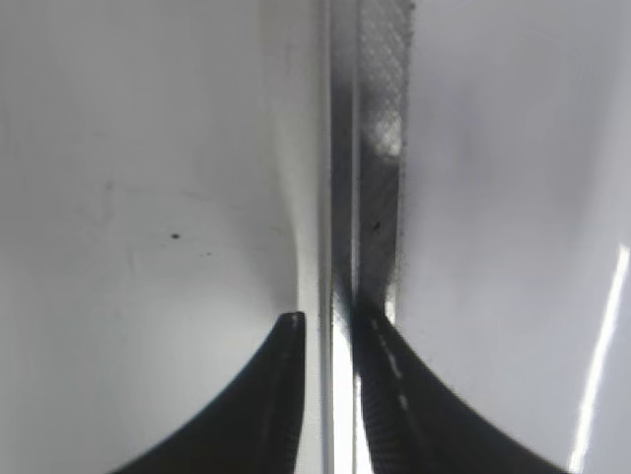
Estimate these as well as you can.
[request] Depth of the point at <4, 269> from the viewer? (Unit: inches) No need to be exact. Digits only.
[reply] 5
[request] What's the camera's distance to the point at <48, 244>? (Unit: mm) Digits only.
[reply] 118
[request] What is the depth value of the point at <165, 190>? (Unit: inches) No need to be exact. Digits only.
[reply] 5
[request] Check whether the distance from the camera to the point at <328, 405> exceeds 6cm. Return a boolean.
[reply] true
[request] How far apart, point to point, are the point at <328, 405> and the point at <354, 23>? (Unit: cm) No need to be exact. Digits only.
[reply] 10
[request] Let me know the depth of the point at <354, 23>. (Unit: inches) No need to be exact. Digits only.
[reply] 4
